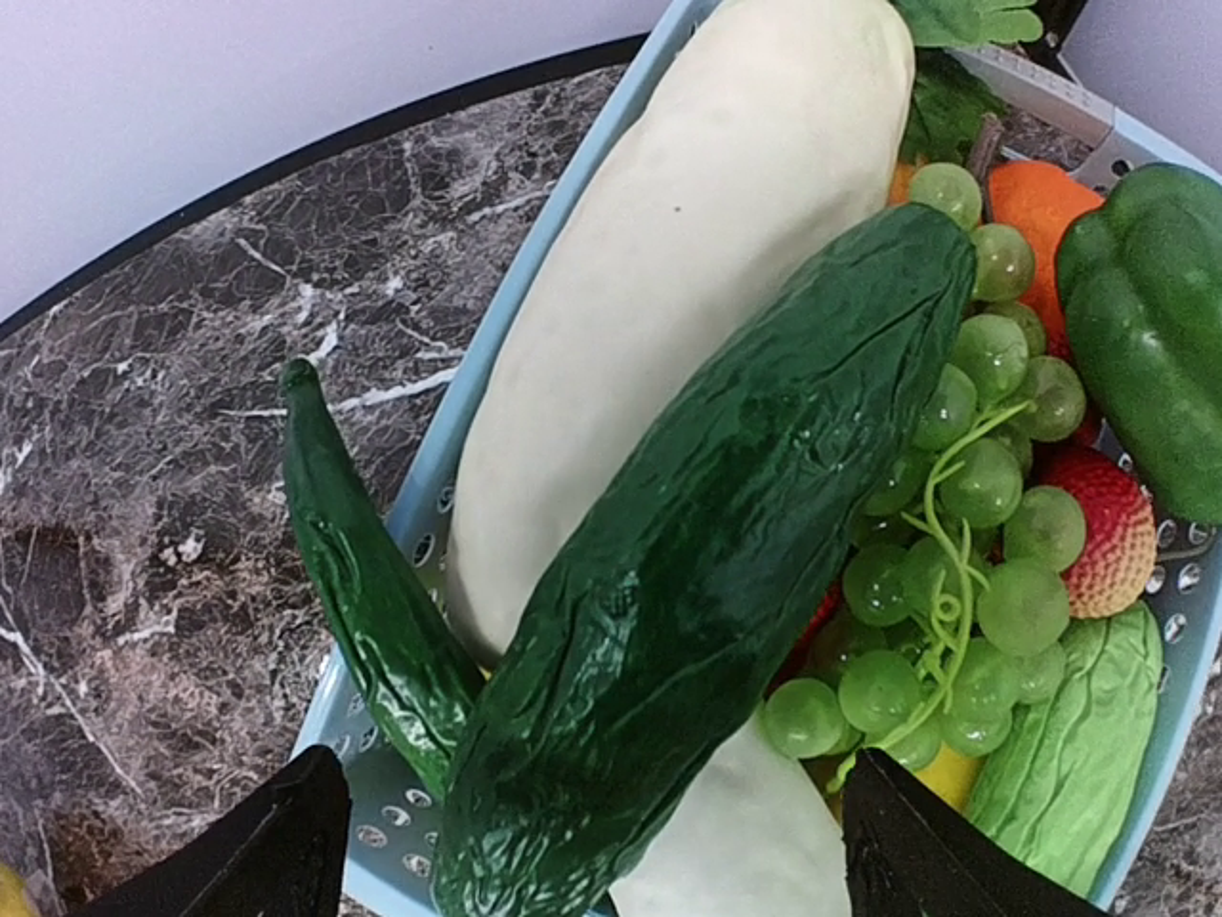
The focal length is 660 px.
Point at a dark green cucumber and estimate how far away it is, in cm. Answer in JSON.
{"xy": [663, 619], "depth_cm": 9.5}
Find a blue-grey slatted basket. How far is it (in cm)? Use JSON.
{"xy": [396, 816], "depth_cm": 15.7}
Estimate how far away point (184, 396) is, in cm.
26.2
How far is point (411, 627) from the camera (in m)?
0.130
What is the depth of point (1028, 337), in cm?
12.2
